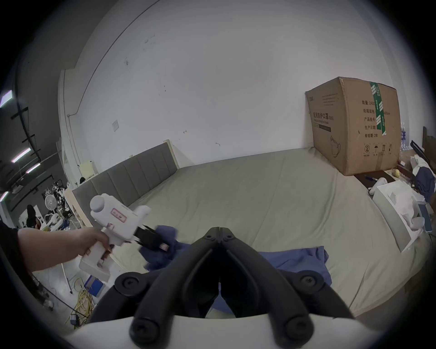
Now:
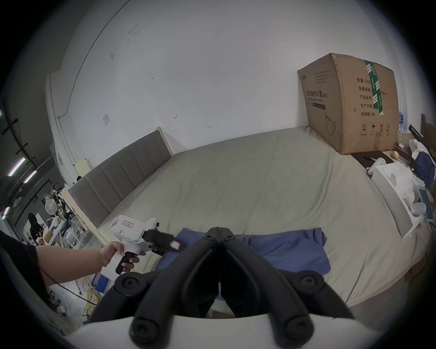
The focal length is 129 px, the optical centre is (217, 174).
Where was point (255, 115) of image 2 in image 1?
[262, 135]
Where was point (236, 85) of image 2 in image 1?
[246, 104]
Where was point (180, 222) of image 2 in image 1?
[187, 236]
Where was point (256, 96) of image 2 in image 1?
[264, 116]
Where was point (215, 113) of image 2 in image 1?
[224, 131]
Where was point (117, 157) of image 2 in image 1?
[124, 165]
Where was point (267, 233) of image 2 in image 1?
[273, 250]
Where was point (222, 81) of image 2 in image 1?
[232, 100]
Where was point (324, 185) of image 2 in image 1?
[327, 206]
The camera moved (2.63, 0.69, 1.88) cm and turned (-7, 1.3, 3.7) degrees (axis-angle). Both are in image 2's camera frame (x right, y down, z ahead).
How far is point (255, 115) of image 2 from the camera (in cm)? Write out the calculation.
In image 1: (262, 135)
Lens distortion: too large to triangulate
Depth ≈ 104.8 cm
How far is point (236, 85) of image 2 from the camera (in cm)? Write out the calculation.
In image 1: (246, 104)
Lens distortion: too large to triangulate
Depth ≈ 93.8 cm
